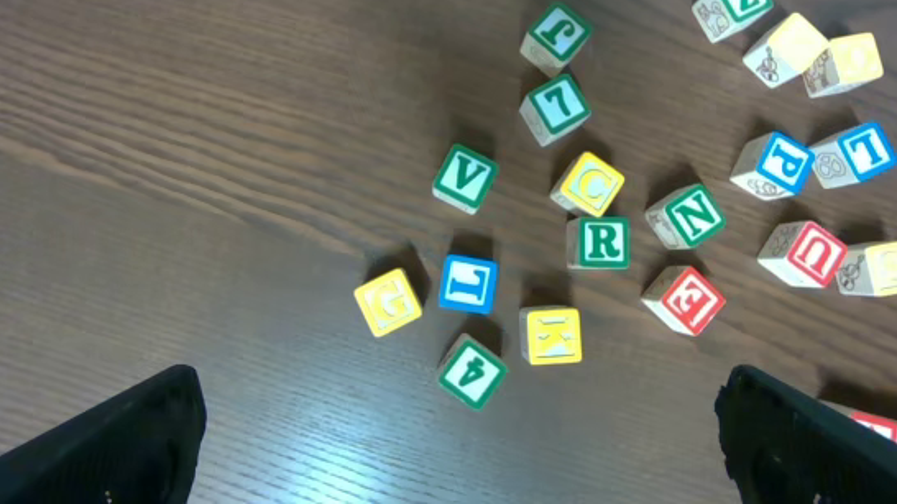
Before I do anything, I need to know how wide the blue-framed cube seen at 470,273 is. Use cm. It's about 3.2 cm across.
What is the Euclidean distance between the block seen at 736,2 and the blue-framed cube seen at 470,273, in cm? Approximately 24.0 cm.
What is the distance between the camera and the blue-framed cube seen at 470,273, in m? 0.307 m.
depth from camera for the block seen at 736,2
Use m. It's about 0.336 m away.
